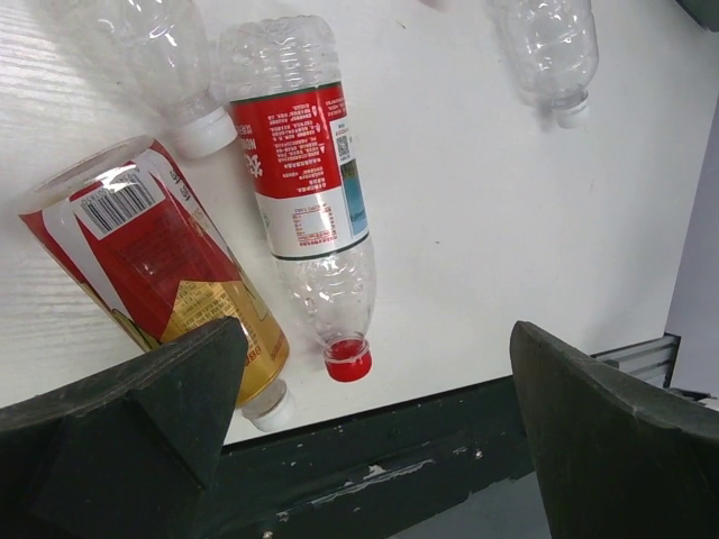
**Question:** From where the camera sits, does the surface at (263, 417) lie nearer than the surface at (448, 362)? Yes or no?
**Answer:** yes

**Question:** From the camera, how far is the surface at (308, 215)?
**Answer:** 0.274 m from the camera.

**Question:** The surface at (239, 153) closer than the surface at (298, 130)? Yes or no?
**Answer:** no

